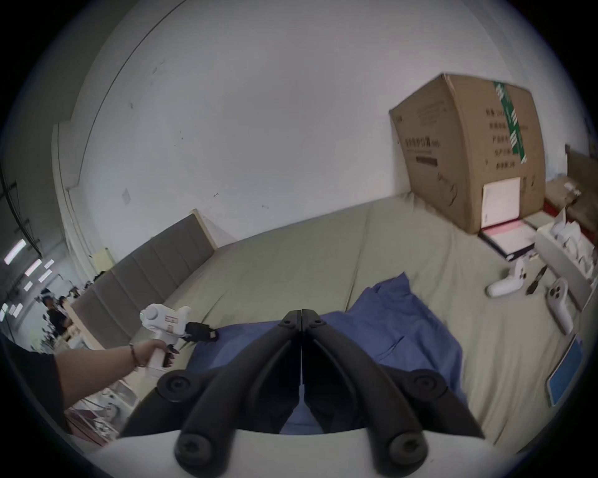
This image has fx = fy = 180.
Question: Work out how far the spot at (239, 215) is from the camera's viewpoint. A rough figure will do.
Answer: 123 cm.

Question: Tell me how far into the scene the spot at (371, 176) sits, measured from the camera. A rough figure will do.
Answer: 93 cm.

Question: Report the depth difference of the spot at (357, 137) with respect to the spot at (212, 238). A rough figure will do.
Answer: -53 cm.

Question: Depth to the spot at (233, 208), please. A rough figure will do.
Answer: 121 cm.

